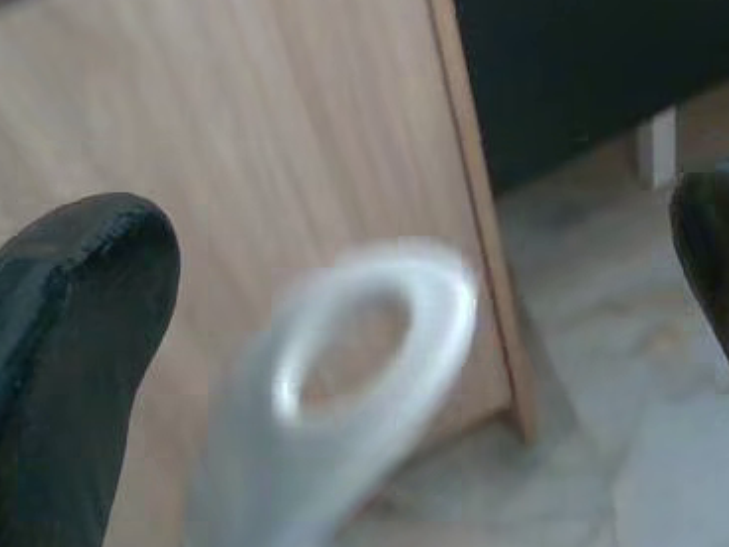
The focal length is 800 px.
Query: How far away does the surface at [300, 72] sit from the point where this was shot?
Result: 56.5 centimetres
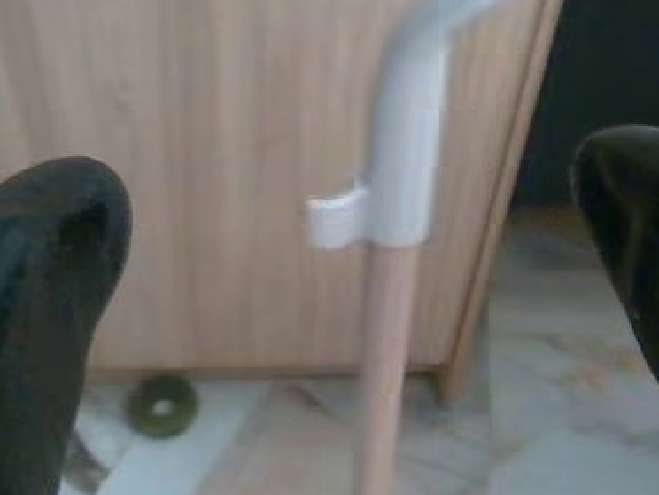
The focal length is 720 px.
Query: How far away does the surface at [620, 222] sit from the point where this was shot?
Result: 9.3 centimetres
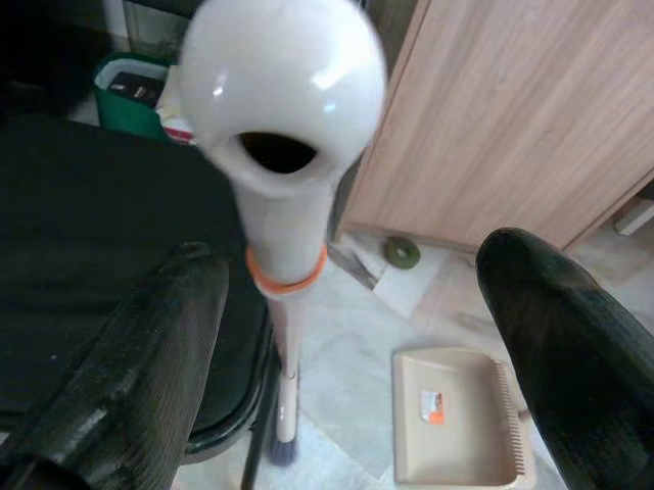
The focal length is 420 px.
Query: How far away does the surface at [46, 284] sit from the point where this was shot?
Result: 39.1 centimetres
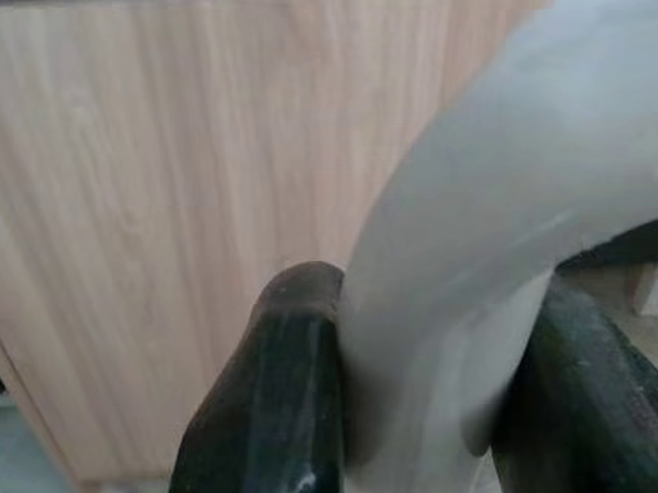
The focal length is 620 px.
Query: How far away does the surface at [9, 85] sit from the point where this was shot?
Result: 46.4 centimetres
